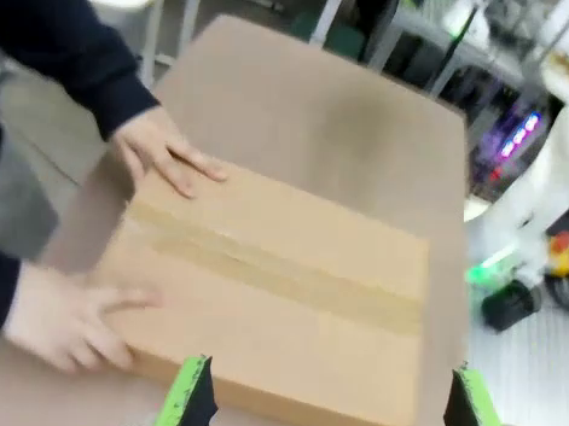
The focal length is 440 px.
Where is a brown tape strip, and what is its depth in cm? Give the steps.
Position in the image: (249, 264)
Edge pixels: (123, 218), (421, 324)
Apparent span = √((421 - 123)² + (324 - 218)²) = 316 px
Actual span ≈ 35.0 cm
Distance = focal length × actual span / apparent span = 440 × 35.0 / 316 = 48.7 cm
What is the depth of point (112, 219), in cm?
54.6
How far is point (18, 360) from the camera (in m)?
0.430
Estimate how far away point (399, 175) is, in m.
0.746
